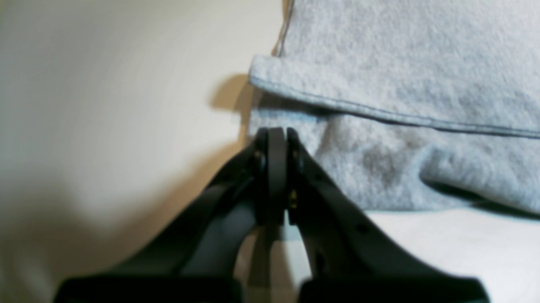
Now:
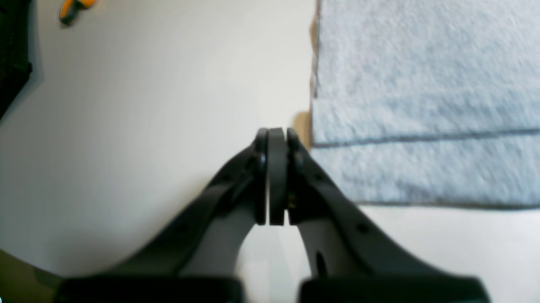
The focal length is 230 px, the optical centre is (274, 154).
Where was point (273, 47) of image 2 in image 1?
[153, 172]
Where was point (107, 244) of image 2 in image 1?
out of view
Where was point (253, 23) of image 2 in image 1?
[137, 110]
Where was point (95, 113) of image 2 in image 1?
out of view
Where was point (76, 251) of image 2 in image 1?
out of view
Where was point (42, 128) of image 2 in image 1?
out of view
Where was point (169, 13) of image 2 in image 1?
[21, 40]
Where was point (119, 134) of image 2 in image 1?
out of view
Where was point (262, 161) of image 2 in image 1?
on the gripper
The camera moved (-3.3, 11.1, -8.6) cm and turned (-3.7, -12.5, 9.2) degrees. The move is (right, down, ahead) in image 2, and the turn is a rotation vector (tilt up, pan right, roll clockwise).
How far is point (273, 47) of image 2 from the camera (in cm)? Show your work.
In image 1: (153, 172)
Lens distortion: small
Without the rotation = (153, 172) rotated by (3.7, 12.5, -9.2) degrees = (214, 170)
Shift in y = 170 - 47 = 123 px
Pixels from centre = 170 - 154 = 16 px
Depth = (focal length · move down - pixels from centre · move ahead) / shift = (230 · 11.1 - 16 · (-8.6)) / 123 = (2553 - (-137.6)) / 123 = 2690.6 / 123 = 21.9 cm
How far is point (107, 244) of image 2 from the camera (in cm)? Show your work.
In image 1: out of view, so can't triangulate
Depth by eye ≈ 20.7 cm
